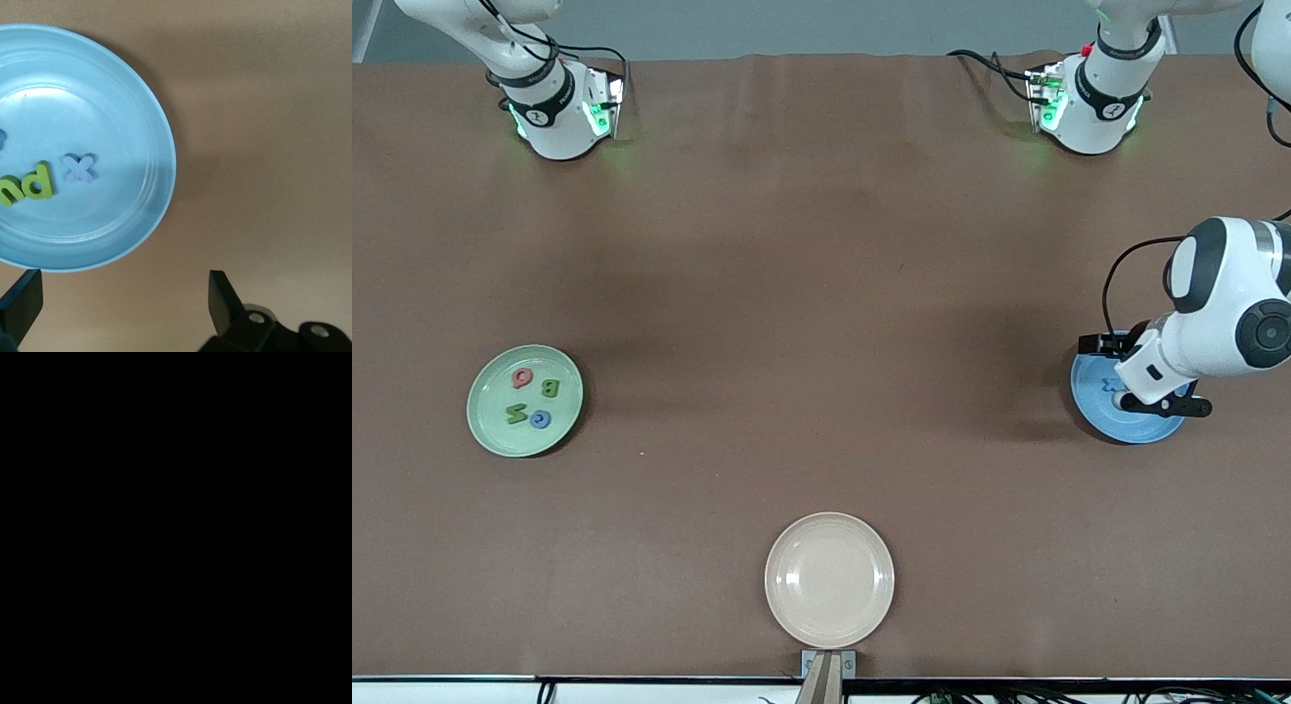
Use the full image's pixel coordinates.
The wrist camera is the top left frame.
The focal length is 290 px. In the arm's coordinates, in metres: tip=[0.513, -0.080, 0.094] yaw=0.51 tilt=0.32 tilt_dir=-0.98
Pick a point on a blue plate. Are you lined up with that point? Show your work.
Blue plate: at (126, 88)
Going straight down, the gripper lands at: (127, 208)
Gap right in the picture ~ 0.002 m
Gap up in the picture ~ 0.101 m
Picture right, in the arm's axes = (cos(yaw), sin(yaw)) = (cos(0.51), sin(0.51)) = (0.873, 0.488)
Picture up, in the arm's axes = (-sin(yaw), cos(yaw)) = (-0.488, 0.873)
Move = gap right * picture right + gap up * picture up = 0.002 * (0.873, 0.488) + 0.101 * (-0.488, 0.873) = (-0.048, 0.089) m
New position = tip + move = (0.513, -0.080) + (-0.048, 0.089) = (0.465, 0.009) m
Length of the move = sqrt((-0.048)**2 + 0.089**2) = 0.101 m
Lined up (within 0.02 m)? 0.101 >= 0.02, so no
